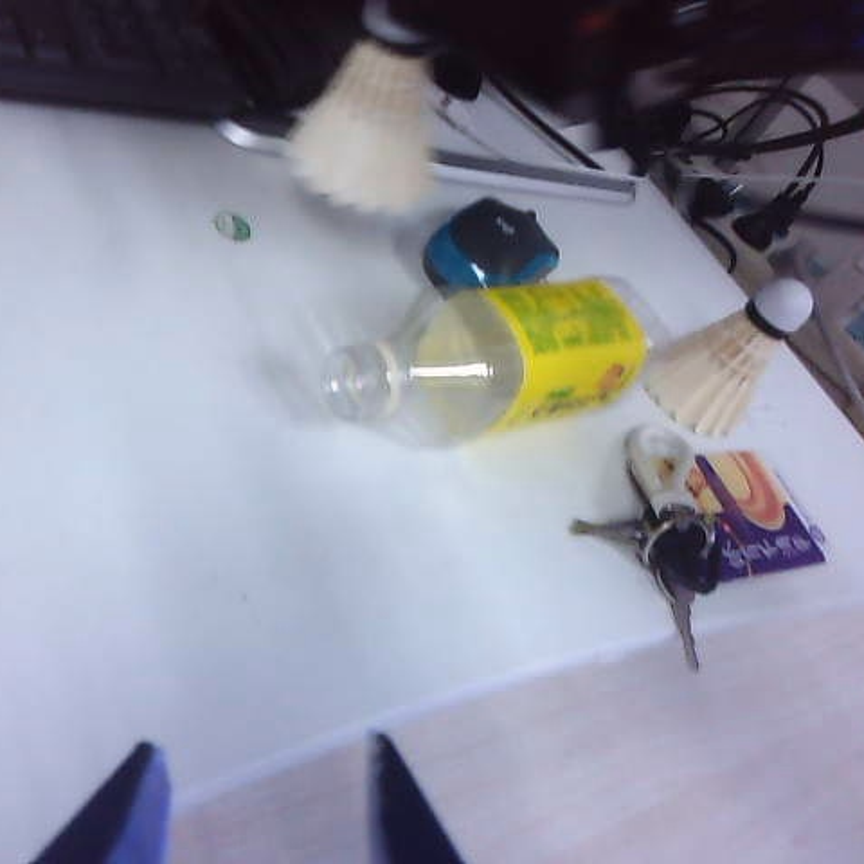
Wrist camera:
From the wrist cam's viewpoint, getting the tool on the black keyboard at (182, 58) means going up.
The TCP must translate sideways to align with the black keyboard, by 7.7 cm left.
Counting only the direction the gripper points, the bottle is ahead of the jaw tips by 23.5 cm.
Measured along the approach axis, the fingertips are short of the black keyboard by 38.5 cm.
